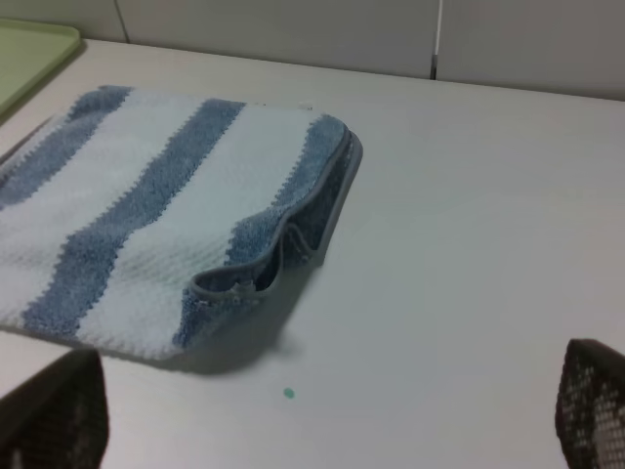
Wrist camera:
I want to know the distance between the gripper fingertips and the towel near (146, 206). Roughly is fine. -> Close to 42 cm.
